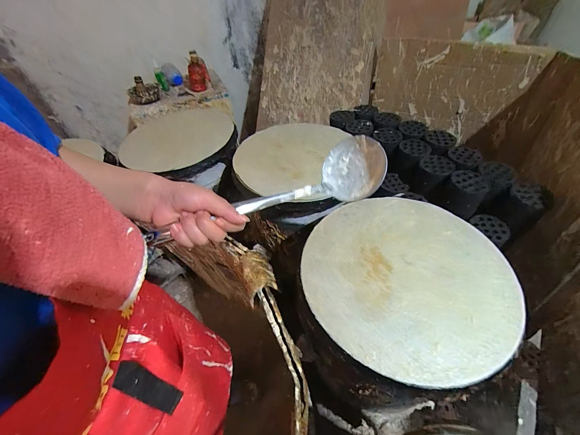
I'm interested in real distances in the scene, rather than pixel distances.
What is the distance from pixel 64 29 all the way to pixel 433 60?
1841 millimetres

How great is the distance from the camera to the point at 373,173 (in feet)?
1.23

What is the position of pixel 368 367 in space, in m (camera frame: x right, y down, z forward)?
(0.120, 0.229, 0.405)

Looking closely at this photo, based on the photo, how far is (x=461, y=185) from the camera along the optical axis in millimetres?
744

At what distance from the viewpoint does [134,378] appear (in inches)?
13.18

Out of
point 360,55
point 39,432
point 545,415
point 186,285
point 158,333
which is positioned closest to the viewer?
point 39,432

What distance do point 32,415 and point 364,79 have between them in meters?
1.36

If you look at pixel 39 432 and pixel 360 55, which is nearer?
pixel 39 432

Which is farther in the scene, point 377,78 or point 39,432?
point 377,78

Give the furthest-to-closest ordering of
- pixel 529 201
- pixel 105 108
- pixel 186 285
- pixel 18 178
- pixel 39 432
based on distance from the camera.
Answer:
1. pixel 105 108
2. pixel 186 285
3. pixel 529 201
4. pixel 39 432
5. pixel 18 178

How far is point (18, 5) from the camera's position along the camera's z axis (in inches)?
51.68

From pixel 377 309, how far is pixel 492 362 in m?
0.17

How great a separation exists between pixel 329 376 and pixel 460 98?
1.25 m

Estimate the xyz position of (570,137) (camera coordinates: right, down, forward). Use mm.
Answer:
(861, -245, 814)

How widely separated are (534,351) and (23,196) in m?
1.59

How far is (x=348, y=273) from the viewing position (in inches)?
19.64

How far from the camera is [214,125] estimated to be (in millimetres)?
1145

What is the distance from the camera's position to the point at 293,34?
4.625 feet

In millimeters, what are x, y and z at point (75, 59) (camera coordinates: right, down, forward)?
(-1192, -881, 1472)

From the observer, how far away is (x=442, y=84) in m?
1.19

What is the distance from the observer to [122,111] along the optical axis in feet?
5.44

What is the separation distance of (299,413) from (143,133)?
1.22m
